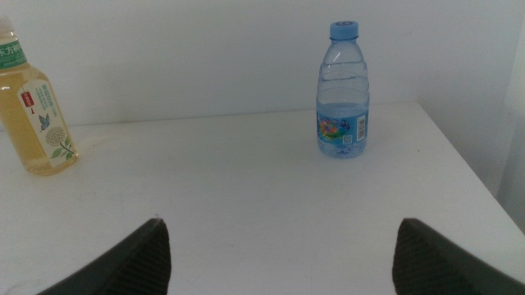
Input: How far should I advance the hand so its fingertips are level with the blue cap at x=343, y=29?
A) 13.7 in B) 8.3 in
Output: A
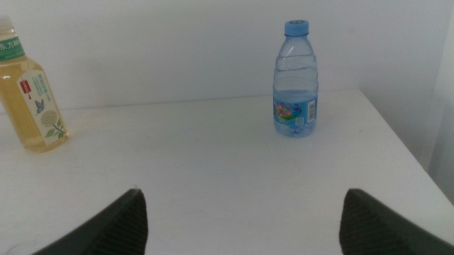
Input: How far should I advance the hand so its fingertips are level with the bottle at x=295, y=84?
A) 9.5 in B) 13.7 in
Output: B
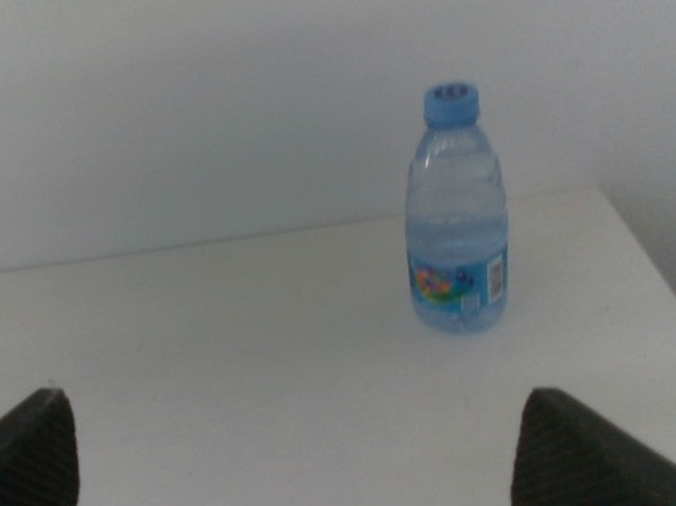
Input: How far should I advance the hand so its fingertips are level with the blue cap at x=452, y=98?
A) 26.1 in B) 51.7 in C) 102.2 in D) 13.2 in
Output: D
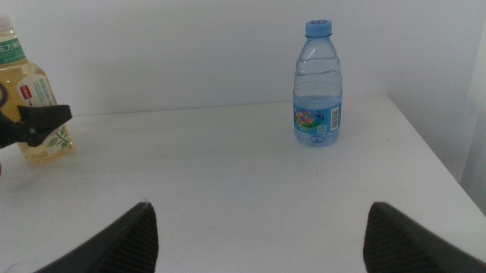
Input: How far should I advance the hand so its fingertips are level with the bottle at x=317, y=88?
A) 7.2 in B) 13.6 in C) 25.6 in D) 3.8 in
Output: B
